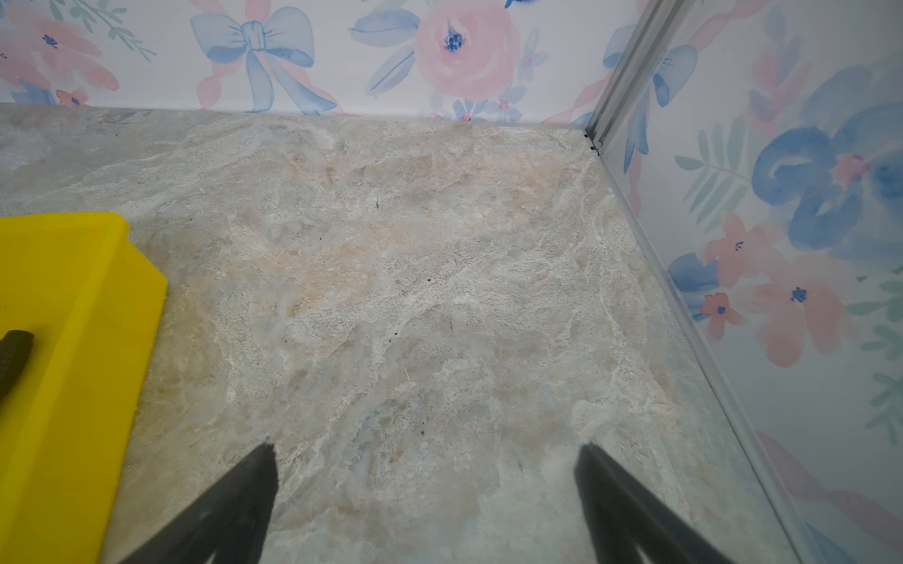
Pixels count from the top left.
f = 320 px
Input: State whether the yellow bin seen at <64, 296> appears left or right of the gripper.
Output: Left
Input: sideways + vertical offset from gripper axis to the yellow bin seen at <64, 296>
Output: Left: 31.5 cm and down: 4.9 cm
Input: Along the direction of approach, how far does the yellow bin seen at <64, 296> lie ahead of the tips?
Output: 18.2 cm
